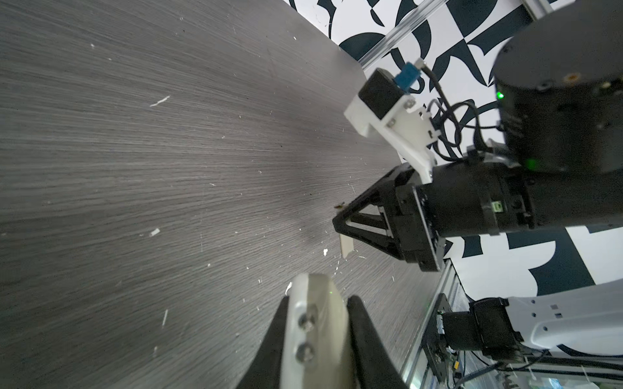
Measured from the camera, pixel (x=345, y=321) is 2.9 in away.
The picture puts pixel (x=370, y=197) at a depth of 7.5 in.
Looking at pixel (x=273, y=80) and pixel (x=194, y=197), what sits nearer the lens is pixel (x=194, y=197).
The vector from pixel (x=273, y=80) to pixel (x=370, y=197) has a length of 10.4 in.
Of pixel (x=134, y=332) and pixel (x=510, y=335), the one nearer the lens is pixel (x=134, y=332).
Along the camera's viewing axis, pixel (x=540, y=225) is 5.5 in out.
Between pixel (x=510, y=335) and pixel (x=134, y=332), the distance is 20.4 in.
The 3D distance between pixel (x=345, y=321) and pixel (x=540, y=225) comes to 5.9 in.
